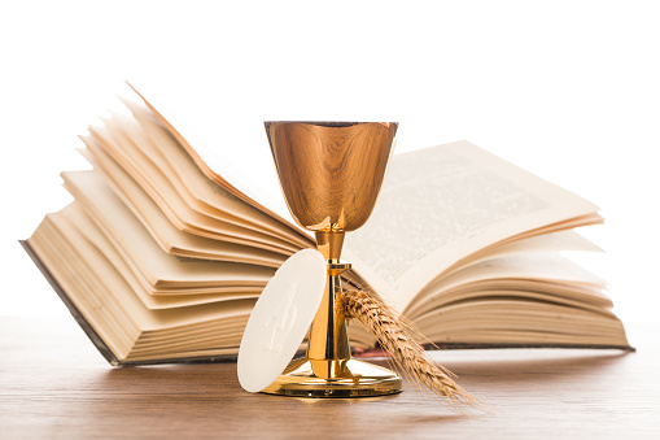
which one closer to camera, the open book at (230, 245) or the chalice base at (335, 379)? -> The chalice base, by the look of it.
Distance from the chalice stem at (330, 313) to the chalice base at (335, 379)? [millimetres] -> 42 millimetres
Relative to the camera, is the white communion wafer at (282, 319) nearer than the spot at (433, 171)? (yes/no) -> yes
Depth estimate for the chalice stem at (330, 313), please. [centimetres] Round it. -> 79 centimetres from the camera.
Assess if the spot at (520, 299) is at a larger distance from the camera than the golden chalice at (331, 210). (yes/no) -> yes
